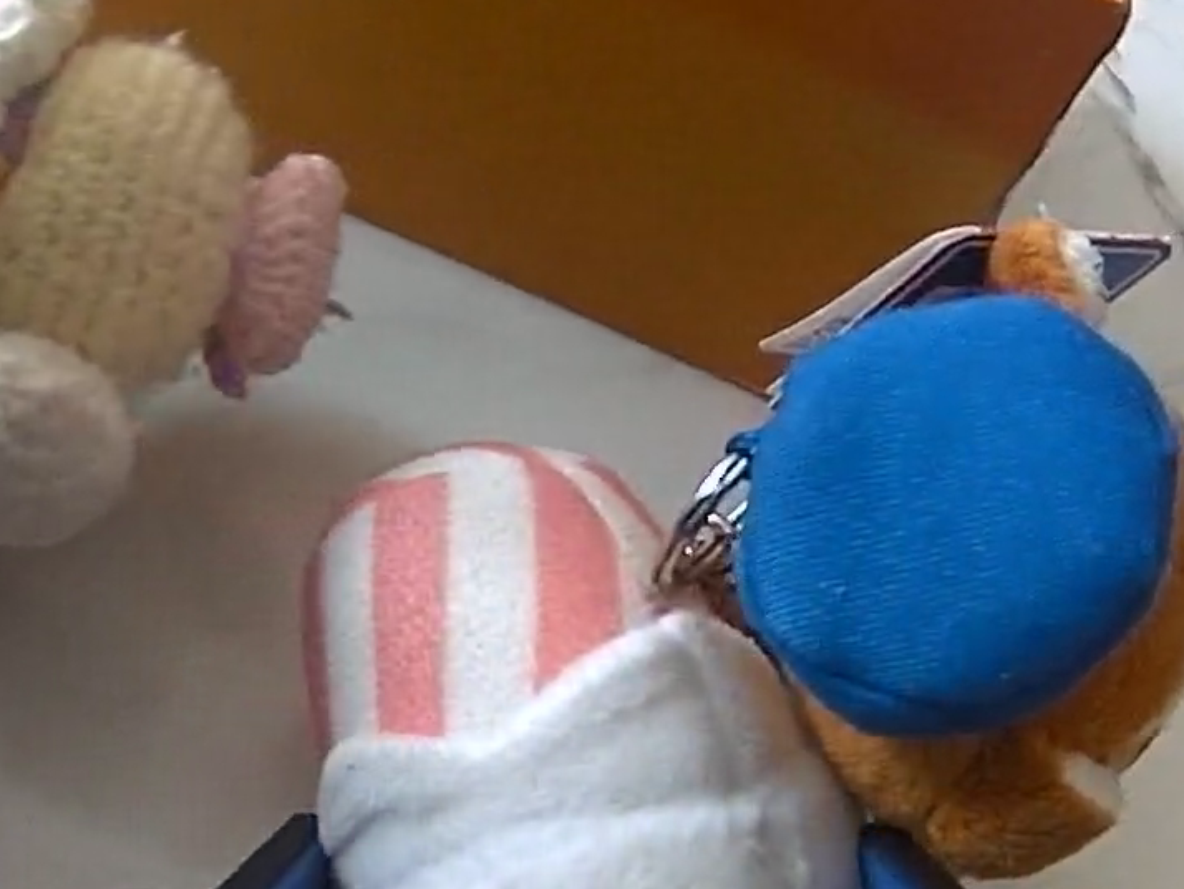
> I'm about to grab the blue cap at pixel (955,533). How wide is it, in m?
0.040 m or so.
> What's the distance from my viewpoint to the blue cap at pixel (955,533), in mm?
110 mm, roughly.
